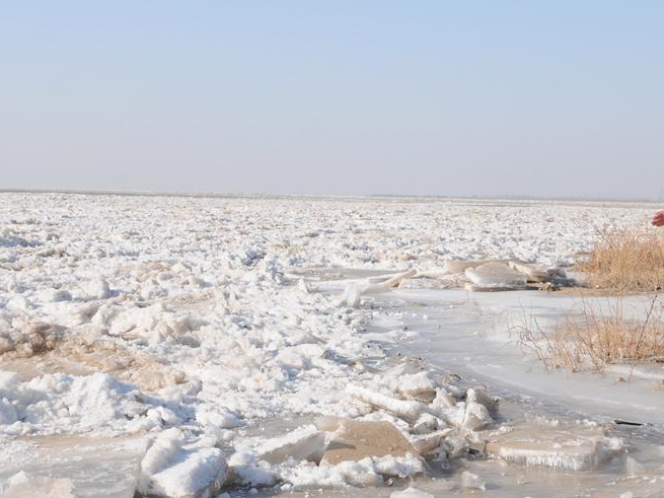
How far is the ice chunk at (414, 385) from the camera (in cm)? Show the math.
Endpoints: (397, 386), (435, 386)
Physical size ≈ 22.1 cm
Size in the image = 435 - 397 = 38 px
Focal length ≈ 830 px
Distance = focal length × physical size / size in the image = 830 × 22.1 / 38 = 482.7 cm
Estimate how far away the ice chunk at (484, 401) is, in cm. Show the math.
Endpoints: (466, 391), (498, 410)
Physical size ≈ 20.3 cm
Size in the image = √((498 - 466)² + (410 - 391)²) = 37 px
Distance = focal length × physical size / size in the image = 830 × 20.3 / 37 = 455.4 cm
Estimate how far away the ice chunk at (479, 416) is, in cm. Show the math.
Endpoints: (462, 420), (493, 420)
Physical size ≈ 15.9 cm
Size in the image = 493 - 462 = 31 px
Distance = focal length × physical size / size in the image = 830 × 15.9 / 31 = 425.7 cm
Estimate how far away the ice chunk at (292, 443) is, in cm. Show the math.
Endpoints: (262, 448), (326, 444)
Physical size ≈ 29.1 cm
Size in the image = √((326 - 262)² + (448 - 444)²) = 64 px
Distance = focal length × physical size / size in the image = 830 × 29.1 / 64 = 377.4 cm
